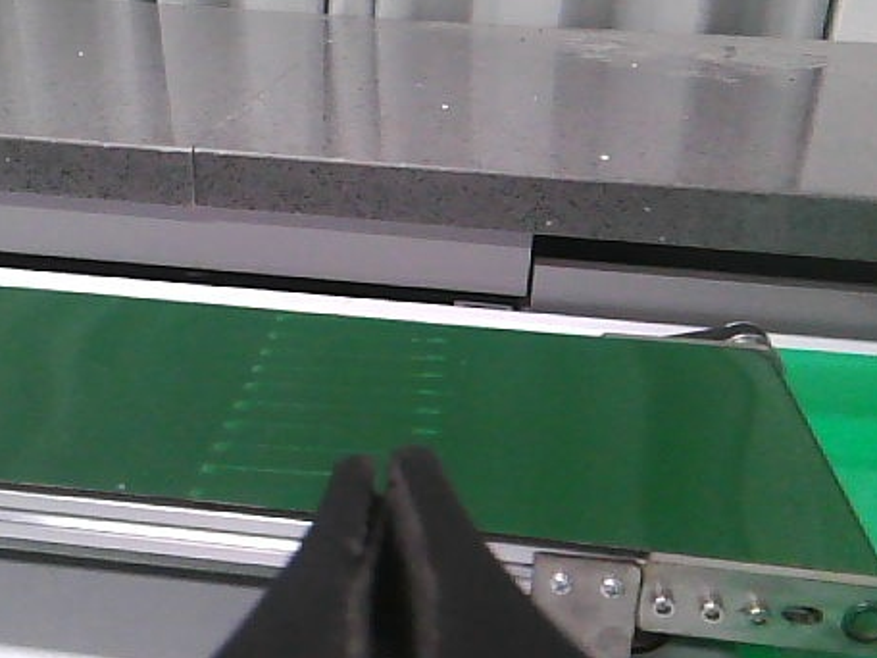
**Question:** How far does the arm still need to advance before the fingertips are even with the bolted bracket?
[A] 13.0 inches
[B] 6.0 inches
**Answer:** [B] 6.0 inches

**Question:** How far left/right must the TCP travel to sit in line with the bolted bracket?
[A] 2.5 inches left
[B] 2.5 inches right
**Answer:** [B] 2.5 inches right

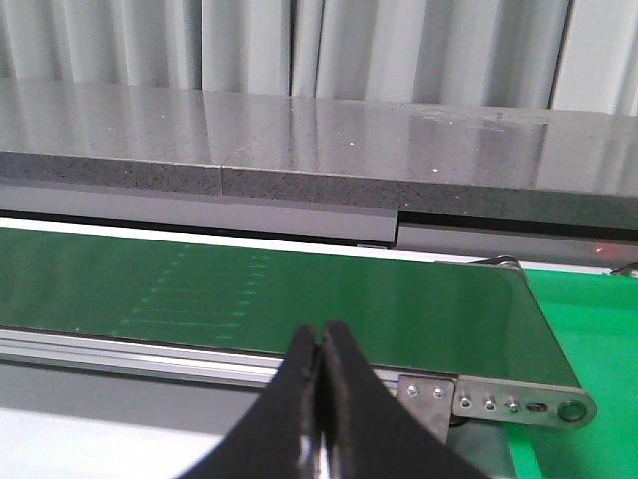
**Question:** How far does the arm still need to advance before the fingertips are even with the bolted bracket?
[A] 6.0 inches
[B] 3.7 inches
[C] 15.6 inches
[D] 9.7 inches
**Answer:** [A] 6.0 inches

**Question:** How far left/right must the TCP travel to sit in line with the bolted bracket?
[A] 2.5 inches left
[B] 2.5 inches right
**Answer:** [B] 2.5 inches right

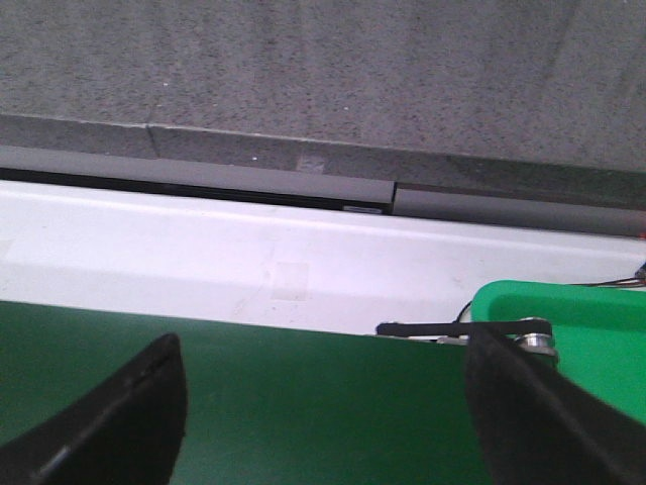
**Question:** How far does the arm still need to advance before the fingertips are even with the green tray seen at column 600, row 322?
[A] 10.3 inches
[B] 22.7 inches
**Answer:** [A] 10.3 inches

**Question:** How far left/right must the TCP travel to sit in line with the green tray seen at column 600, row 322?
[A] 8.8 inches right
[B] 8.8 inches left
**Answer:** [A] 8.8 inches right

